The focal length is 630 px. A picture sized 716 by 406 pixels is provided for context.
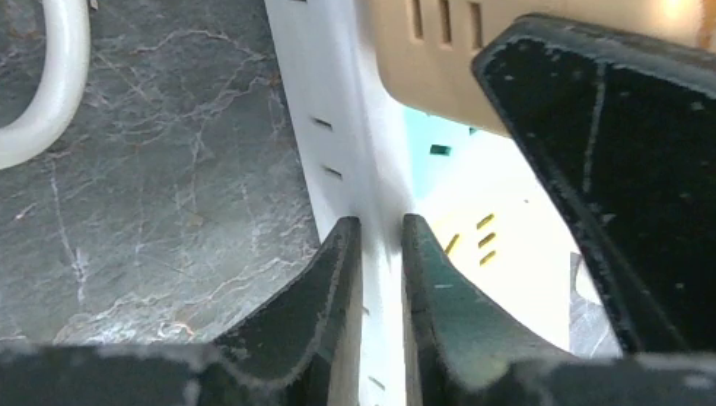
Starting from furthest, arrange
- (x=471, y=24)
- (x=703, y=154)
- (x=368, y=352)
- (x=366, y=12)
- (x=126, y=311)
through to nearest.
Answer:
(x=368, y=352) > (x=126, y=311) > (x=366, y=12) > (x=471, y=24) > (x=703, y=154)

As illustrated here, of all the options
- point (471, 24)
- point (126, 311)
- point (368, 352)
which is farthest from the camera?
point (368, 352)

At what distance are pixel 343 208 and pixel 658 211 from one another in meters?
0.089

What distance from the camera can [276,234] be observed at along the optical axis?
0.164 m

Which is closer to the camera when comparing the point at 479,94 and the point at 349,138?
the point at 479,94

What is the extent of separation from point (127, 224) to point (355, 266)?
56 mm

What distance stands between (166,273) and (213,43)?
0.175 feet

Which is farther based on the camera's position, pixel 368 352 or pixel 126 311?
pixel 368 352

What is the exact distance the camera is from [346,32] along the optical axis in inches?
4.87

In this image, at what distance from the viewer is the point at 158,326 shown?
151 millimetres

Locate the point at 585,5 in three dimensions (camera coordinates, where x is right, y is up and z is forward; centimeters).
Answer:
(3.0, 2.6, 7.9)

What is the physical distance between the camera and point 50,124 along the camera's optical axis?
11.1 cm

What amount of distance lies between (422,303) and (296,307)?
1.8 centimetres

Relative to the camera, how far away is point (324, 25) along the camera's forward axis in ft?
0.410

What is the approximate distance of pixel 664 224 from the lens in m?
0.075

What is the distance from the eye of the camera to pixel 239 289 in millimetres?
163

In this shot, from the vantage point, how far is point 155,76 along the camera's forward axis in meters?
0.129

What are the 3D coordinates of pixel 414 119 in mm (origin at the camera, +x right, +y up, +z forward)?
(13, 19, 141)

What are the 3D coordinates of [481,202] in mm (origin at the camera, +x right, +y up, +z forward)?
(33, 0, 168)

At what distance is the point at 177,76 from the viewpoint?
0.433 ft

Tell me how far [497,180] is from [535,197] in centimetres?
2.2

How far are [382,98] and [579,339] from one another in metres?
0.199
